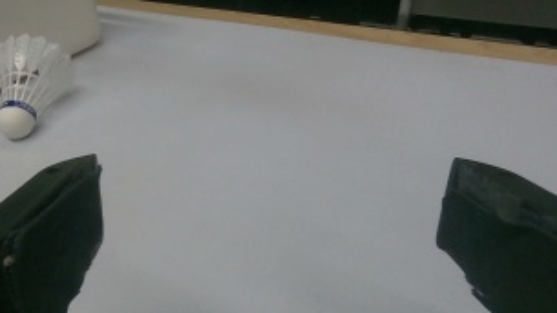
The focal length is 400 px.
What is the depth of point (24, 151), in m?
0.290
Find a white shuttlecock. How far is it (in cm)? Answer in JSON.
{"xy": [31, 61], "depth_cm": 31.1}
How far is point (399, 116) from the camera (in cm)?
29.7
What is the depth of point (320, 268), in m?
0.195
